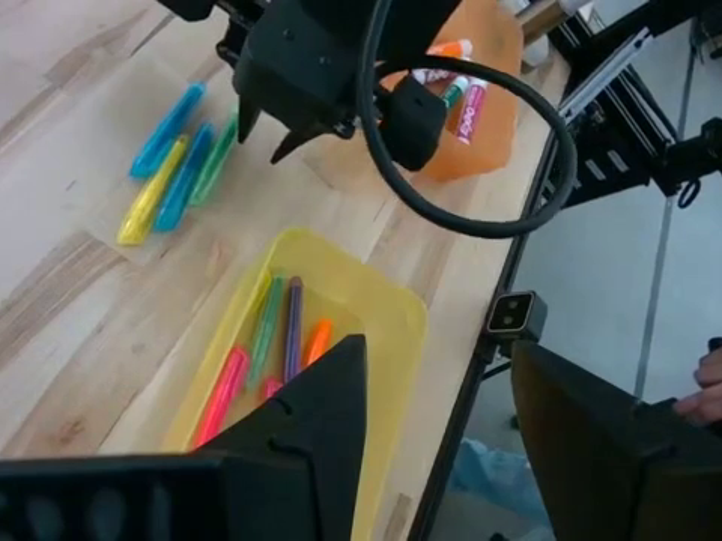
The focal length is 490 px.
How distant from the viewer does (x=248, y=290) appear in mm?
347

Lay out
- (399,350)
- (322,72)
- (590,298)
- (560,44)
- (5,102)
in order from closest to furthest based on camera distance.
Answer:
(322,72)
(5,102)
(399,350)
(560,44)
(590,298)

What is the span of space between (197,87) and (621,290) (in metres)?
1.901

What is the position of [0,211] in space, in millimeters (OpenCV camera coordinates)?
(-197, -33, 283)

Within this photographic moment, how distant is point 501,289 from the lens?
487 millimetres

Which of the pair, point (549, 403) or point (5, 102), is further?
point (5, 102)

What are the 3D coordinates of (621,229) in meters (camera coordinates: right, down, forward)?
(1.084, -0.172, 1.934)

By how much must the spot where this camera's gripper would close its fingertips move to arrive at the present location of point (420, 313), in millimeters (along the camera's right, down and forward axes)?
(24, 11, 242)

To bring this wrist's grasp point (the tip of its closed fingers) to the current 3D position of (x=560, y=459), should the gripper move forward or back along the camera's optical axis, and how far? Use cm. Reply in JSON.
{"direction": "back", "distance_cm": 2.9}

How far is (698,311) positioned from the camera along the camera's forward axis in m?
2.169

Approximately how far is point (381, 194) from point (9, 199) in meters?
0.258

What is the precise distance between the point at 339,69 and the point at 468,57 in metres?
0.348

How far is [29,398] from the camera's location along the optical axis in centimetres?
27.4

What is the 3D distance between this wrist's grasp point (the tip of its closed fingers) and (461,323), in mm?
352

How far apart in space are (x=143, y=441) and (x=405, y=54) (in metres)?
0.260

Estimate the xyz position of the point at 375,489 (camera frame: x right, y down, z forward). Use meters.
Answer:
(0.010, 0.142, 0.315)

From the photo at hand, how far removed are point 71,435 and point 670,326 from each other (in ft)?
7.496

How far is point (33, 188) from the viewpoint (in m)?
0.293

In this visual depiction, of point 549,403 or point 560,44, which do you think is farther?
point 560,44

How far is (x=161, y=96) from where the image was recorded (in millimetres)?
342

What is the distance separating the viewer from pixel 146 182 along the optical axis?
32.4cm

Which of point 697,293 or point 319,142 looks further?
point 697,293

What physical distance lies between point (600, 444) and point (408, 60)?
193 millimetres

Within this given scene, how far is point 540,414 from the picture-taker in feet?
0.285

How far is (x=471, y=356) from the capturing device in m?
0.452

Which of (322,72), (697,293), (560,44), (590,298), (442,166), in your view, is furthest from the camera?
(697,293)

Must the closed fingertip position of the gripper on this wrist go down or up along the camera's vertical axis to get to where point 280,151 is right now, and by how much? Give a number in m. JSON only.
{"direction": "up", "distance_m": 0.104}
